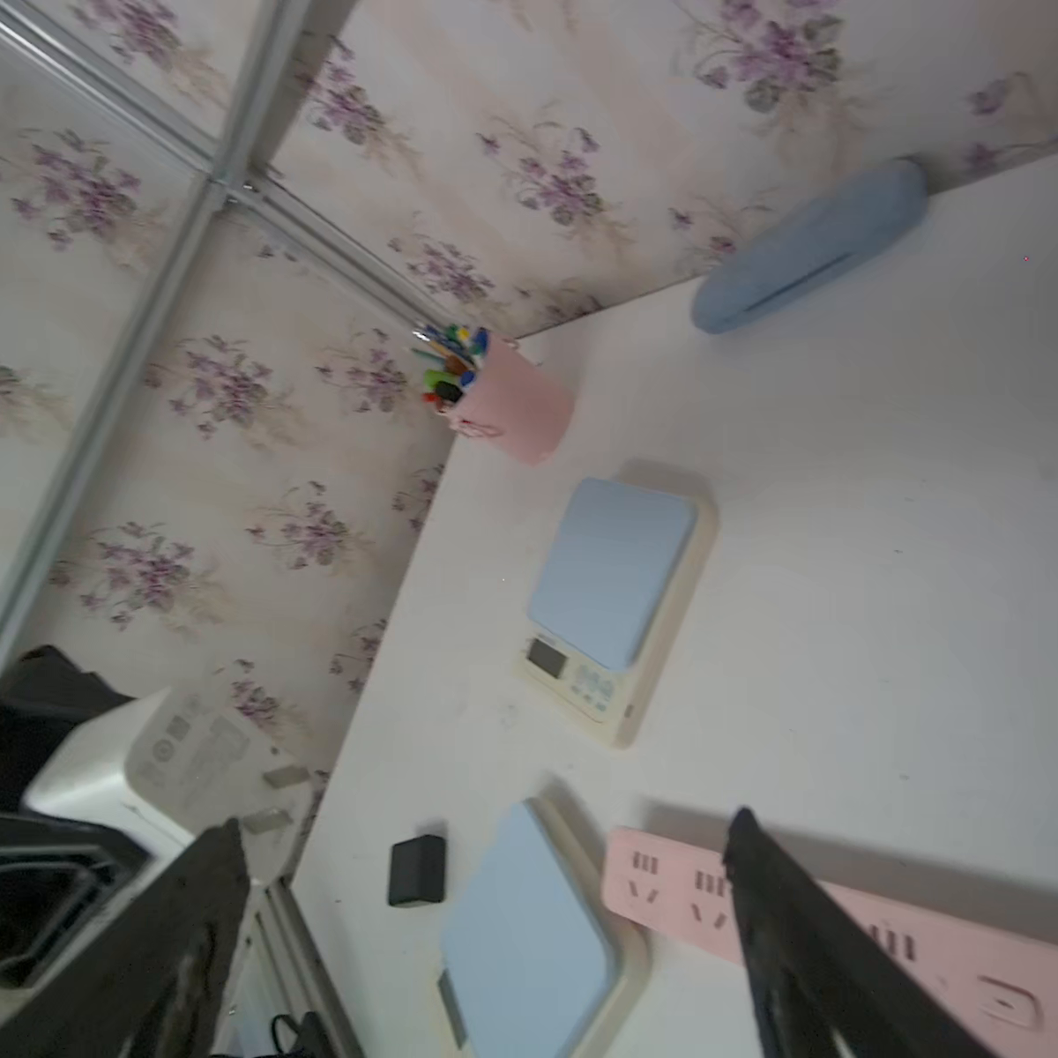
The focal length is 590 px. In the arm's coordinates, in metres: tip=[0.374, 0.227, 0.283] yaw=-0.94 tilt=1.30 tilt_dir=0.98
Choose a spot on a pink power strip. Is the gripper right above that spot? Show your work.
Pink power strip: pixel (1042, 1001)
Going straight down, the gripper lands at: (999, 962)
Offset right in the picture ≈ 0.007 m
Offset up in the picture ≈ -0.010 m
Picture right, in the arm's axes = (cos(yaw), sin(yaw)) = (cos(-0.94), sin(-0.94)) = (0.590, -0.808)
Picture up, in the arm's axes = (-sin(yaw), cos(yaw)) = (0.808, 0.590)
Move = offset right × picture right + offset up × picture up = 0.007 × (0.590, -0.808) + (-0.010) × (0.808, 0.590) = (-0.004, -0.012) m
New position = tip + move = (0.374, 0.227) + (-0.004, -0.012) = (0.370, 0.215) m
Distance to move = √((-0.004)² + (-0.012)²) = 0.013 m
Lined up (within 0.02 m)? 0.013 < 0.02, so yes
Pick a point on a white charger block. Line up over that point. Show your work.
White charger block: pixel (166, 769)
Going straight down, the gripper lands at: (999, 962)
Offset right in the picture ≈ -0.090 m
Offset up in the picture ≈ 0.029 m
Picture right, in the arm's axes = (cos(yaw), sin(yaw)) = (cos(-0.94), sin(-0.94)) = (0.590, -0.808)
Picture up, in the arm's axes = (-sin(yaw), cos(yaw)) = (0.808, 0.590)
Move = offset right × picture right + offset up × picture up = -0.090 × (0.590, -0.808) + 0.029 × (0.808, 0.590) = (-0.030, 0.090) m
New position = tip + move = (0.374, 0.227) + (-0.030, 0.090) = (0.344, 0.317) m
Distance to move = √((-0.030)² + 0.090²) = 0.095 m
Lined up to begin with (within 0.02 m)? 0.095 ≥ 0.02, so no
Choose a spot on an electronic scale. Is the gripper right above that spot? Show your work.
Electronic scale: pixel (630, 548)
Going straight down, the gripper lands at: (999, 962)
Offset right in the picture ≈ -0.120 m
Offset up in the picture ≈ 0.240 m
Picture right, in the arm's axes = (cos(yaw), sin(yaw)) = (cos(-0.94), sin(-0.94)) = (0.590, -0.808)
Picture up, in the arm's axes = (-sin(yaw), cos(yaw)) = (0.808, 0.590)
Move = offset right × picture right + offset up × picture up = -0.120 × (0.590, -0.808) + 0.240 × (0.808, 0.590) = (0.123, 0.239) m
New position = tip + move = (0.374, 0.227) + (0.123, 0.239) = (0.497, 0.466) m
Distance to move = √(0.123² + 0.239²) = 0.269 m
Lined up (within 0.02 m)? 0.269 ≥ 0.02, so no
